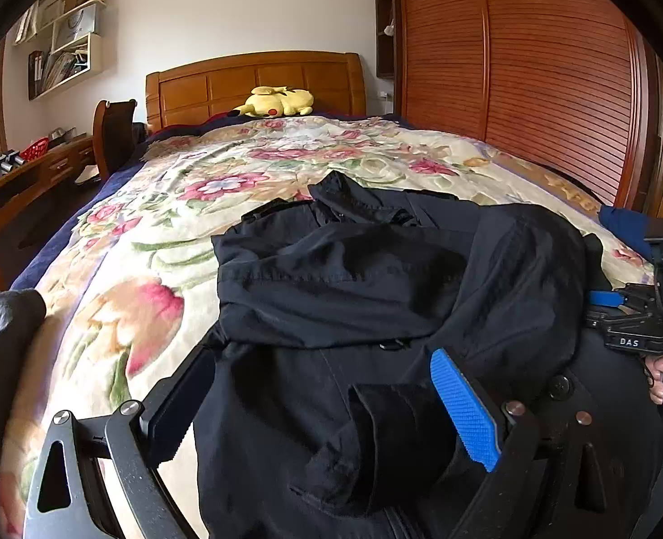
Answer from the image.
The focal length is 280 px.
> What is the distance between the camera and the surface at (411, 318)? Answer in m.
around 0.218 m
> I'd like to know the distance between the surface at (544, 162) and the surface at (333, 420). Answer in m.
around 1.081 m
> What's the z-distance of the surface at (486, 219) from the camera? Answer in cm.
around 26.0 cm
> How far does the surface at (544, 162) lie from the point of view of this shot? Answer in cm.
around 73.8 cm
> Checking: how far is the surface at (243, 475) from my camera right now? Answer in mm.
around 118 mm
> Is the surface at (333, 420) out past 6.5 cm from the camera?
yes
